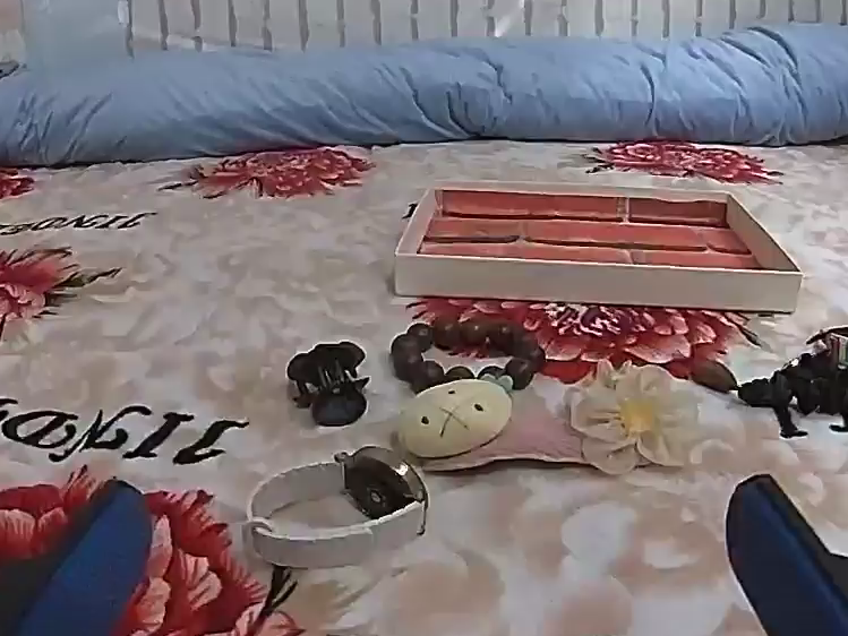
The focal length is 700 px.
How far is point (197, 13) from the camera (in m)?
1.420
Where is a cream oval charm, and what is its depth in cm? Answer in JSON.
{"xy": [446, 419], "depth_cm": 34.3}
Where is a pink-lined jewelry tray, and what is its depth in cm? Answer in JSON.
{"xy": [592, 289], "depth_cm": 53.5}
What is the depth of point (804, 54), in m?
1.079
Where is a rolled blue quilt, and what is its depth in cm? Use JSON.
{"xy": [470, 95], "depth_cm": 108.7}
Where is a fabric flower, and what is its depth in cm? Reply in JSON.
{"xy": [632, 415], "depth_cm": 35.3}
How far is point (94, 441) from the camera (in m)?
0.371
